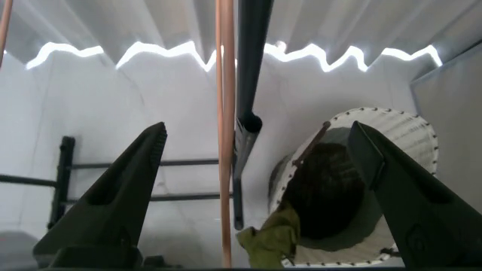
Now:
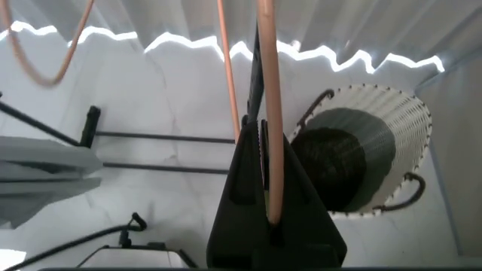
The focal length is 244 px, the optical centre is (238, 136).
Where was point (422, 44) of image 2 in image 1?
[418, 36]
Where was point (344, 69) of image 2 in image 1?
[335, 69]
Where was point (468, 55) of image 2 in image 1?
[467, 47]
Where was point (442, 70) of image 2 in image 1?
[438, 62]
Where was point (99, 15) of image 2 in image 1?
[55, 31]
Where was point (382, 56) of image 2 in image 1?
[375, 52]
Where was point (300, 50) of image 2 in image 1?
[286, 51]
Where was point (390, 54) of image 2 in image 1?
[384, 50]
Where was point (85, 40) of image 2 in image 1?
[46, 59]
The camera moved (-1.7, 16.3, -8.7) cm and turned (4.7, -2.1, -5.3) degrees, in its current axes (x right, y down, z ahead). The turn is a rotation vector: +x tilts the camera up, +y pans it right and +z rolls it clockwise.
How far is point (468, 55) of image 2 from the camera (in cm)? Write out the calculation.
Match in image 1: (467, 47)
Lens distortion: too large to triangulate
Depth ≈ 103.8 cm
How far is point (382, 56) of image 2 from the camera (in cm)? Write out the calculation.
Match in image 1: (375, 52)
Lens distortion: small
With the camera's turn undone = (375, 52) rotated by (-4.7, 2.1, 5.3) degrees = (390, 85)
Disparity in y = 85 − 56 = 29 px
Pixels from centre = 85 − 136 = -51 px
Depth = (focal length × move down − pixels from centre × move ahead) / disparity = (244 × 16.3 − (-51) × (-8.7)) / 29 = (3977.2 − 443.7) / 29 = 3533.5 / 29 = 121.8 cm
